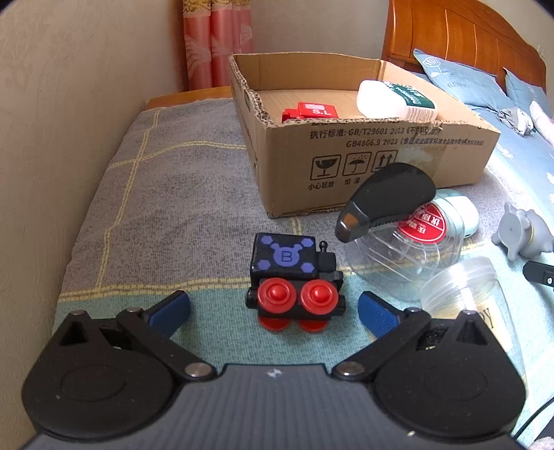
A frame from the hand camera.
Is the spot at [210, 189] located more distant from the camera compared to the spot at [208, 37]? no
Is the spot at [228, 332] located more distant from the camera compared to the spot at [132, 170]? no
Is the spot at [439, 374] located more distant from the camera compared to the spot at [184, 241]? no
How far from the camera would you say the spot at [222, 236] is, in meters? roughly 0.182 metres
